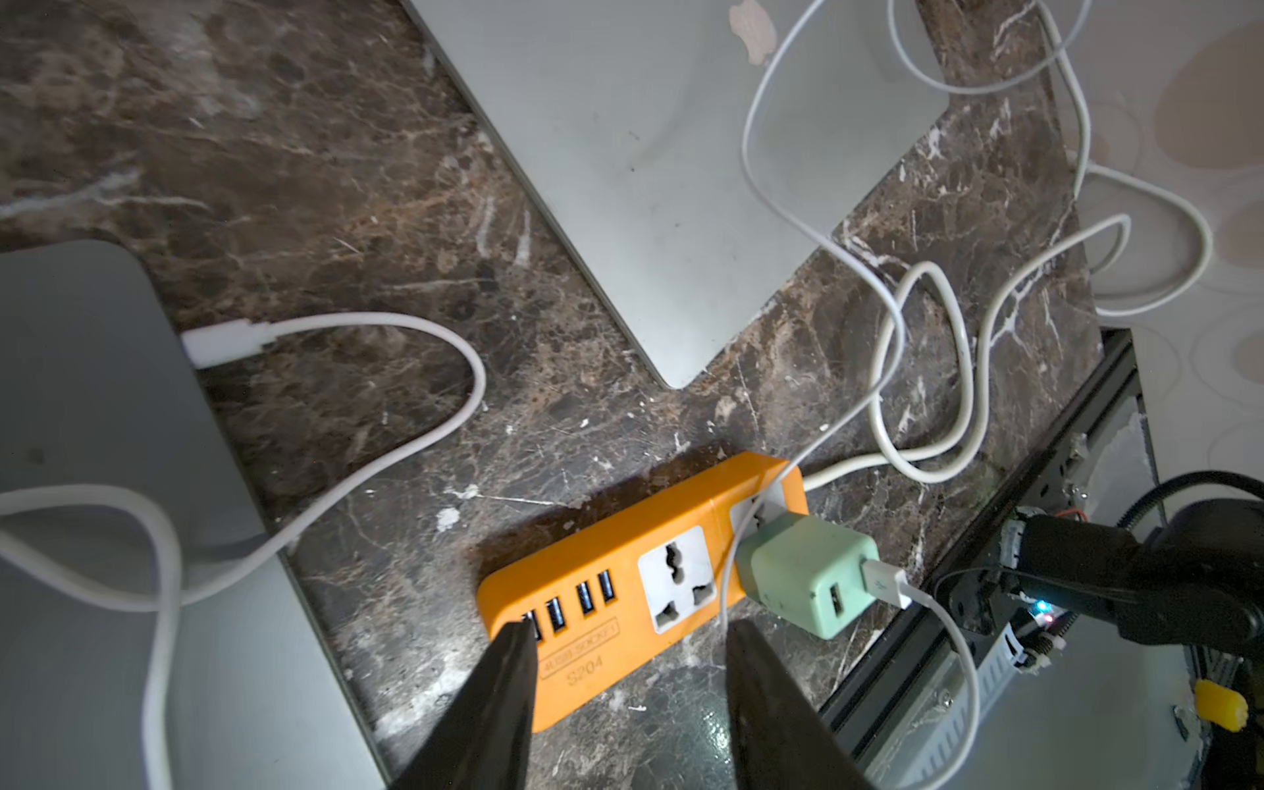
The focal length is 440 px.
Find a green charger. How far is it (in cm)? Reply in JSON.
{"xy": [800, 561], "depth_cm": 17.7}
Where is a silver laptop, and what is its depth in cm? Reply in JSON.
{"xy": [612, 89], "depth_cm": 19.5}
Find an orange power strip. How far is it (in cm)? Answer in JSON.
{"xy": [621, 588], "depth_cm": 17.9}
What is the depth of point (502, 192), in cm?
18.8
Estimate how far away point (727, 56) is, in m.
0.22
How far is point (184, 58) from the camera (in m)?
0.14
